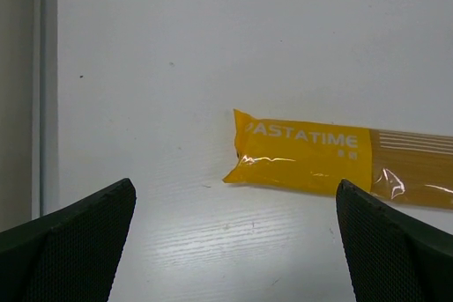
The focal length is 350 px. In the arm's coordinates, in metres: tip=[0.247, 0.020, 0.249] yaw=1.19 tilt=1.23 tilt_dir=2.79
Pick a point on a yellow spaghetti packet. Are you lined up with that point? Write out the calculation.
Yellow spaghetti packet: pixel (406, 168)
Going straight down, the gripper lands at: (257, 236)
Offset right in the picture ≈ 0.158 m
Offset up in the picture ≈ 0.068 m
Picture right, in the arm's axes = (cos(yaw), sin(yaw)) = (cos(1.19), sin(1.19)) = (0.372, 0.928)
Picture up, in the arm's axes = (-sin(yaw), cos(yaw)) = (-0.928, 0.372)
Move = offset right · picture right + offset up · picture up = 0.158 · (0.372, 0.928) + 0.068 · (-0.928, 0.372) = (-0.004, 0.172) m
Goal = tip + move = (0.247, 0.020) + (-0.004, 0.172) = (0.243, 0.192) m
Distance to move = √((-0.004)² + 0.172²) = 0.172 m
Lined up (within 0.02 m)? 0.172 ≥ 0.02, so no
